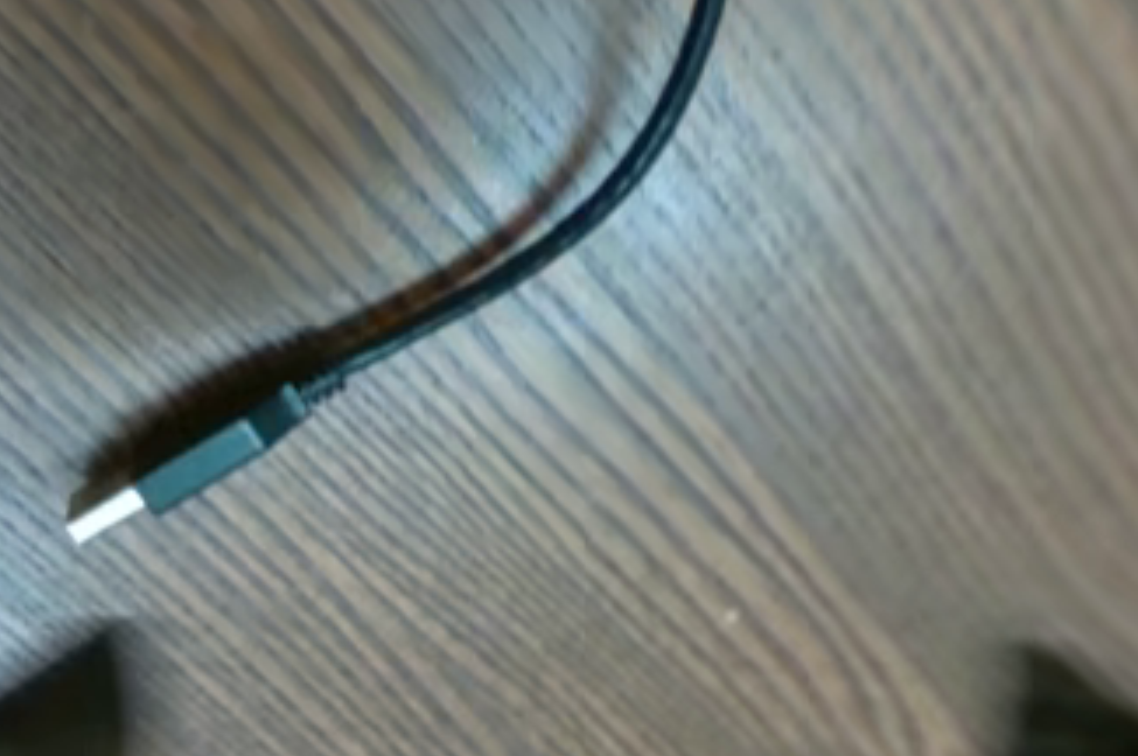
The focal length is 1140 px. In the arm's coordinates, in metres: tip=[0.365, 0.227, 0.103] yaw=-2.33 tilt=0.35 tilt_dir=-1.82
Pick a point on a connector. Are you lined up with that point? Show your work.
Connector: pixel (246, 435)
Where the gripper would land: (393, 312)
Error right in the picture ≈ -0.024 m
Error up in the picture ≈ -0.016 m
Picture right, in the arm's axes = (cos(yaw), sin(yaw)) = (cos(-2.33), sin(-2.33)) = (-0.688, -0.725)
Picture up, in the arm's axes = (-sin(yaw), cos(yaw)) = (0.725, -0.688)
Move = error right × picture right + error up × picture up = -0.024 × (-0.688, -0.725) + (-0.016) × (0.725, -0.688) = (0.005, 0.028) m
Target = tip + move = (0.365, 0.227) + (0.005, 0.028) = (0.370, 0.255) m
Distance to move = √(0.005² + 0.028²) = 0.028 m
Lined up (within 0.02 m)? 0.028 ≥ 0.02, so no
